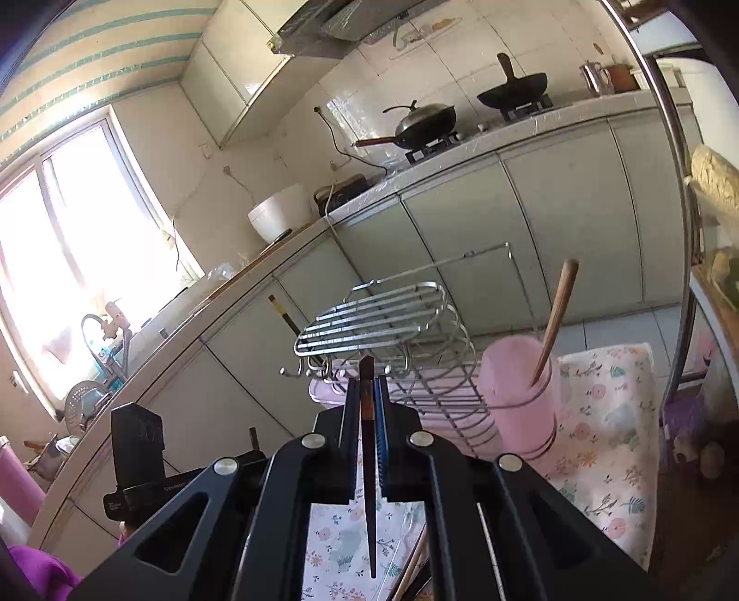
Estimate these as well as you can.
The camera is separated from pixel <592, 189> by 593 mm.
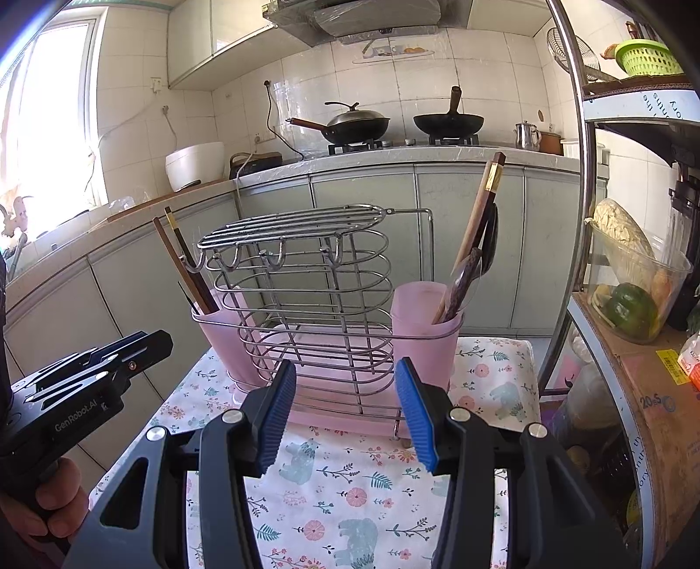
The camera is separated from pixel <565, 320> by 451 mm.
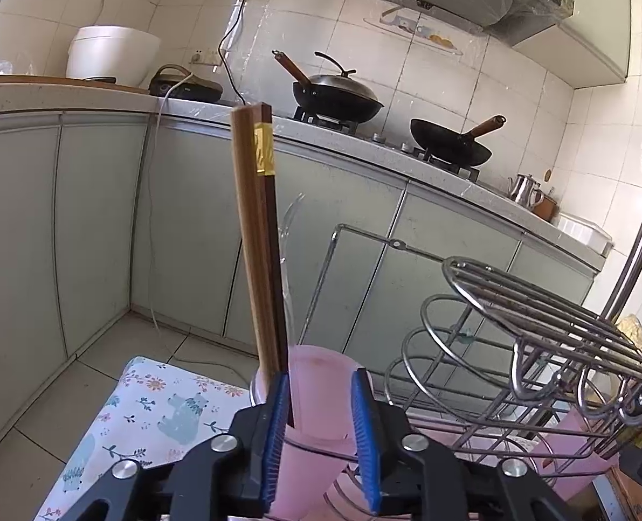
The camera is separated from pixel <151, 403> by 267 mm.
